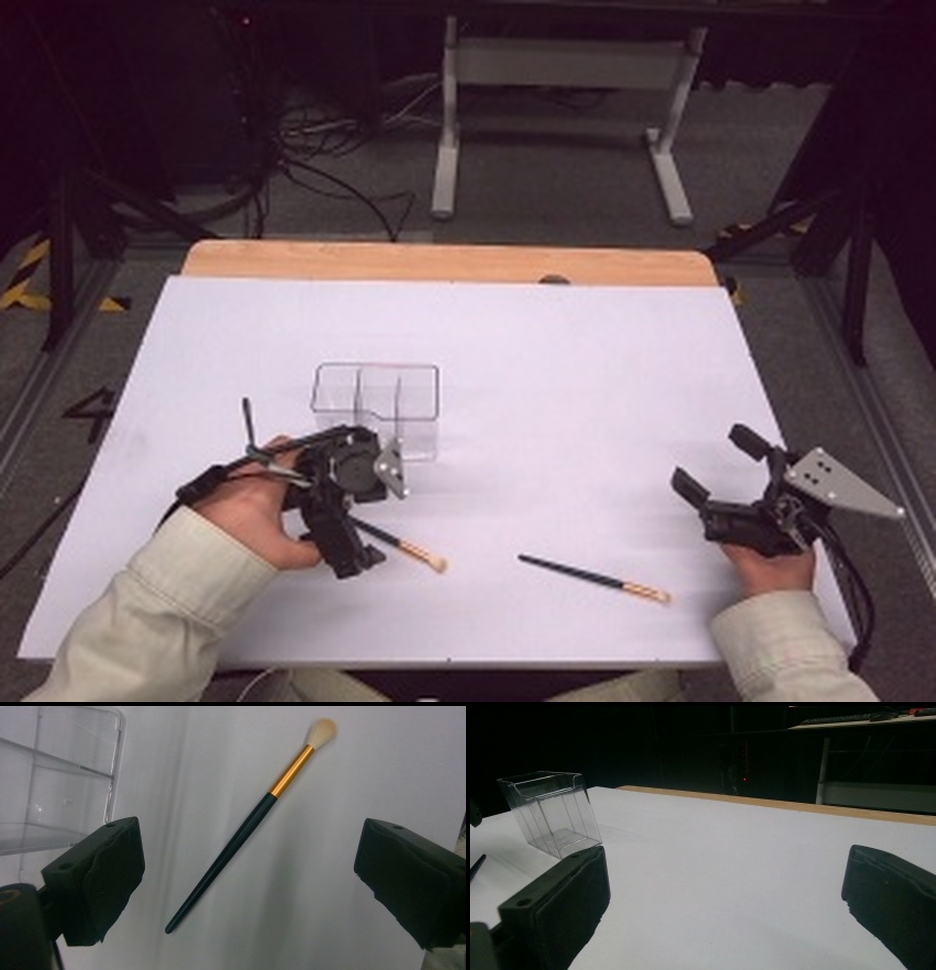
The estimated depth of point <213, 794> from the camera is 0.148 m.
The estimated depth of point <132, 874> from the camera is 0.085 m.
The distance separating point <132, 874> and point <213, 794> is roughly 0.079 m.
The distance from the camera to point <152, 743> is 0.149 m.
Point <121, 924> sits 0.160 m from the camera.
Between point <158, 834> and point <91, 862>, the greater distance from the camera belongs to point <158, 834>.
